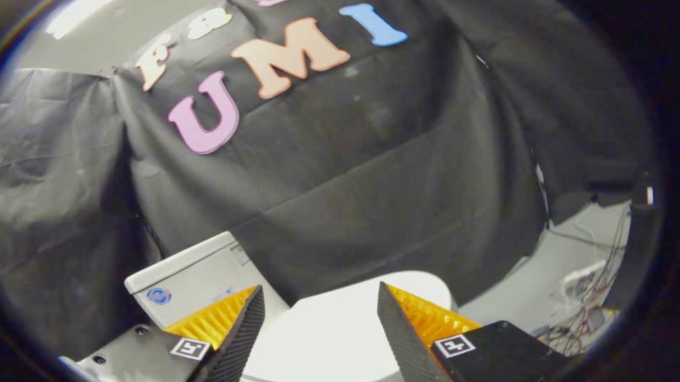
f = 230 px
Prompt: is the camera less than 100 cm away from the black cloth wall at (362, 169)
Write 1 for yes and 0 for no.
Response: 1

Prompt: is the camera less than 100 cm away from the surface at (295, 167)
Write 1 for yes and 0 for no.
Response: 1

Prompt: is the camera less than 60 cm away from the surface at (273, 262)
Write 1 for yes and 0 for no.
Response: 0

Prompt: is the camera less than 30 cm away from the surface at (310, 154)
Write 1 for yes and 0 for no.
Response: 0

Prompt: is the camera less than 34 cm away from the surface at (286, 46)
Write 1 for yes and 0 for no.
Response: 0

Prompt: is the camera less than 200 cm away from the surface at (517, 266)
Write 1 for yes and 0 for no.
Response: 1

